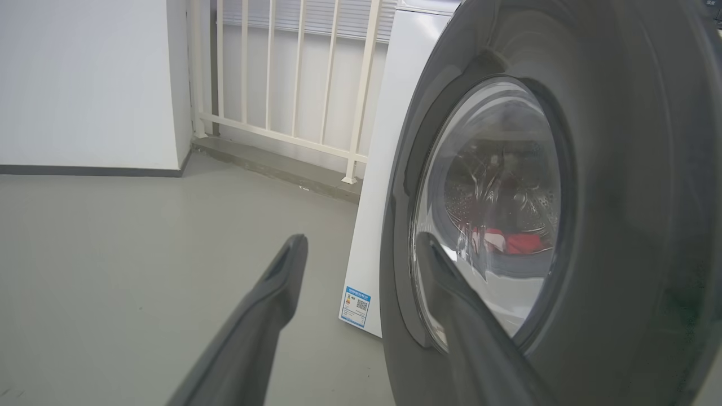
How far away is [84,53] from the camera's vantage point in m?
1.113

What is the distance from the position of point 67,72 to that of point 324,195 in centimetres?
130.2

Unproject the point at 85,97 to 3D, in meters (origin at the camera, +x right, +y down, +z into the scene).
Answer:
(-1.278, -0.565, 1.189)

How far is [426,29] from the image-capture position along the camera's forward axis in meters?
0.430

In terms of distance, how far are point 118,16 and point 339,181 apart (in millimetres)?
1244

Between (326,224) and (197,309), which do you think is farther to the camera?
(326,224)

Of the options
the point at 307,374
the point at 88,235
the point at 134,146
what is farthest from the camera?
the point at 134,146

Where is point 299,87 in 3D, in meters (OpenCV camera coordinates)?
(-0.334, -0.704, 1.444)

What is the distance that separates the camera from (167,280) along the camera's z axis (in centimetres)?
80.1

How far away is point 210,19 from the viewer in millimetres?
1462

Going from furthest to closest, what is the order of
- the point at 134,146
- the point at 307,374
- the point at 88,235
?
the point at 134,146 → the point at 88,235 → the point at 307,374

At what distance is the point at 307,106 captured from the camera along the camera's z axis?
148.9 cm

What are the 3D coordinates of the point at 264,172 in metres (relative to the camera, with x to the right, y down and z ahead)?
(-0.598, -0.288, 1.683)

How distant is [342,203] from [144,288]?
0.980m

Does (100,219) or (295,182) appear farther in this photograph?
(295,182)

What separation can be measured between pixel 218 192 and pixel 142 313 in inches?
33.62

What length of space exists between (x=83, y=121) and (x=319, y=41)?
119.1 cm

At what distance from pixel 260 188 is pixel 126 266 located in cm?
81.3

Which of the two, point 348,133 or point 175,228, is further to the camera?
point 348,133

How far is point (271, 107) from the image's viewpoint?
1.561 meters

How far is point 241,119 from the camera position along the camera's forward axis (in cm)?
166.2

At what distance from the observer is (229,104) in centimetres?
165.3

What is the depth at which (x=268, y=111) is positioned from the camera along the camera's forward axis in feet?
5.090
